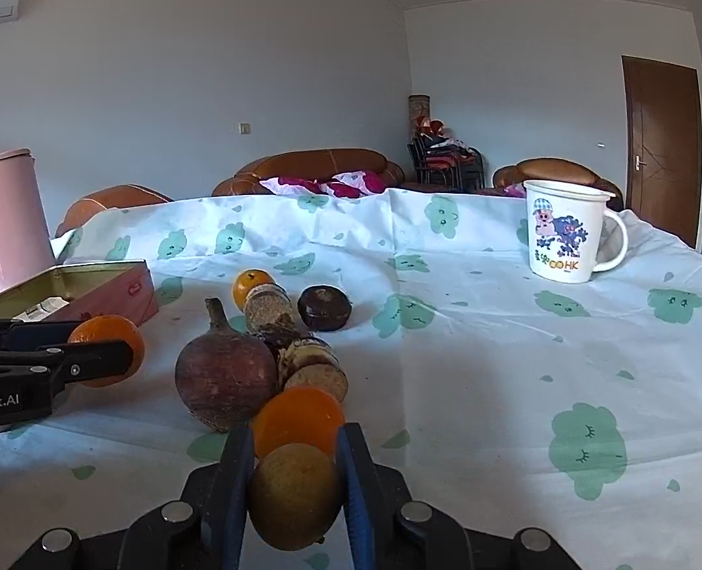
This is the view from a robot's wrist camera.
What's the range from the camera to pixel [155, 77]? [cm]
233.5

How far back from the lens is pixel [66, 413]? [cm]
18.6

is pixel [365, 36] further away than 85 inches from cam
yes

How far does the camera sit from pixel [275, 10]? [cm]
296.3

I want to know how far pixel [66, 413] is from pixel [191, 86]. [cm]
301.5

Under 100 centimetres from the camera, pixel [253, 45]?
no

